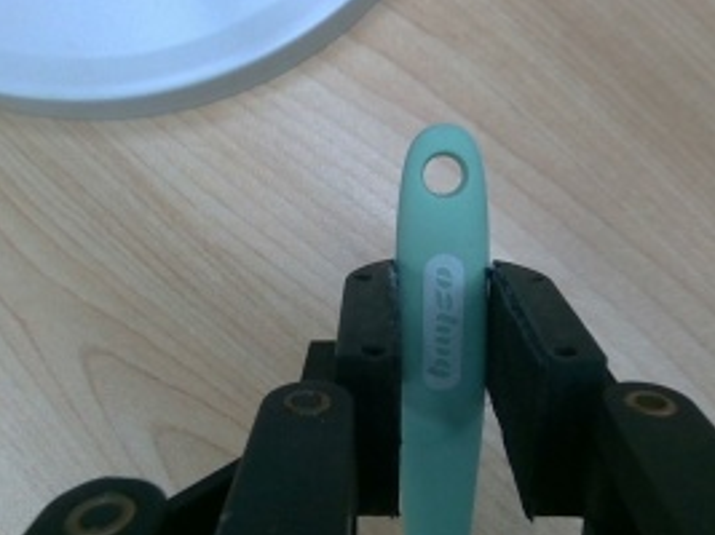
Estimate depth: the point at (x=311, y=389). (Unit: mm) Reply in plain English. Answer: Along the camera's viewing axis, the point at (x=311, y=389) is 73 mm out.
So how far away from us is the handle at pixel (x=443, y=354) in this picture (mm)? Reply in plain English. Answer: From where the picture was taken, the handle at pixel (x=443, y=354) is about 106 mm away.
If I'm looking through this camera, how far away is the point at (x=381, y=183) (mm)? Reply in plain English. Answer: In this image, the depth of the point at (x=381, y=183) is roughly 163 mm.
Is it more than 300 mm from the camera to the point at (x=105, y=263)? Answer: No.
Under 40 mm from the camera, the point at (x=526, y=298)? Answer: No.
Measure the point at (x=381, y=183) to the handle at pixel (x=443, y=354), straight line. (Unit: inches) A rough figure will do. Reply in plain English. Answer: The point at (x=381, y=183) and the handle at pixel (x=443, y=354) sit about 3 in from each other.
